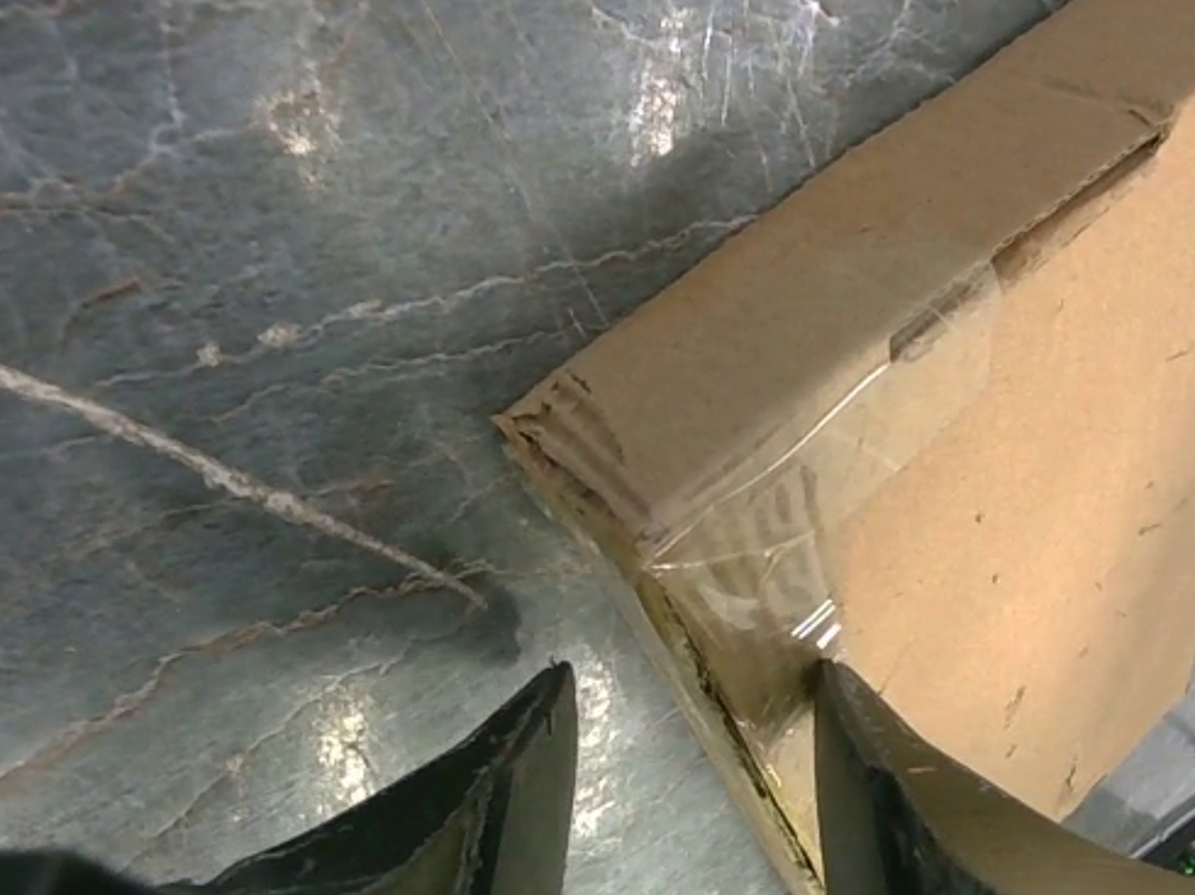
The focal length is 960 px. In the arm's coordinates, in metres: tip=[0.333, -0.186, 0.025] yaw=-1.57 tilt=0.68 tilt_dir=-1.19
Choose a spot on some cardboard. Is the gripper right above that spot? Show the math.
Cardboard: pixel (920, 435)
Where the gripper would land: (690, 690)
Gap right in the image ≈ 0.027 m
Gap up in the image ≈ 0.043 m
Image right, in the arm's axes = (cos(yaw), sin(yaw)) = (cos(-1.57), sin(-1.57)) = (0.001, -1.000)
Image up, in the arm's axes = (-sin(yaw), cos(yaw)) = (1.000, 0.001)
Move = gap right × image right + gap up × image up = 0.027 × (0.001, -1.000) + 0.043 × (1.000, 0.001) = (0.043, -0.027) m
New position = tip + move = (0.333, -0.186) + (0.043, -0.027) = (0.376, -0.213) m
Distance to move = √(0.043² + (-0.027)²) = 0.051 m
Lined up (within 0.02 m)? 0.051 ≥ 0.02, so no
